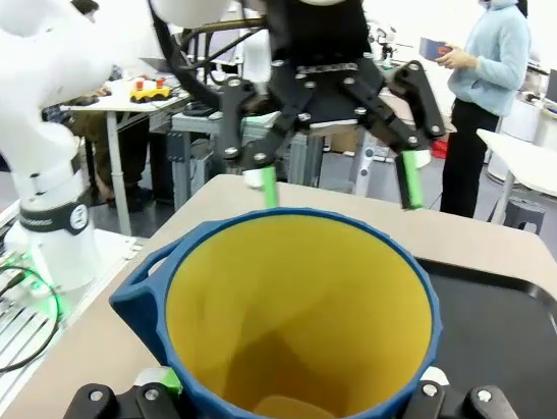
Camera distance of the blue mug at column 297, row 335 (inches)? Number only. 5.7
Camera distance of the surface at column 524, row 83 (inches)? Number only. 135.4
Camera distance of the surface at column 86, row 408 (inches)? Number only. 3.3
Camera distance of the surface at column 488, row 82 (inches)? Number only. 52.2
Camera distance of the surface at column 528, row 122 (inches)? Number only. 117.8
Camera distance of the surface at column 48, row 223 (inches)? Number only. 18.7
